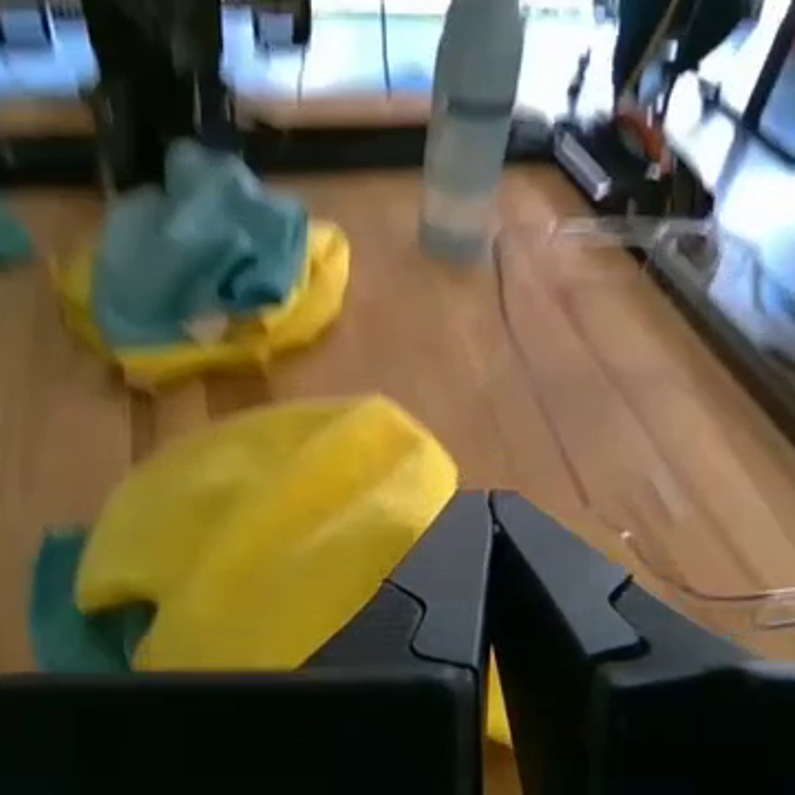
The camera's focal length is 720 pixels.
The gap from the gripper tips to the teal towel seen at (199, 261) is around 380 millimeters.
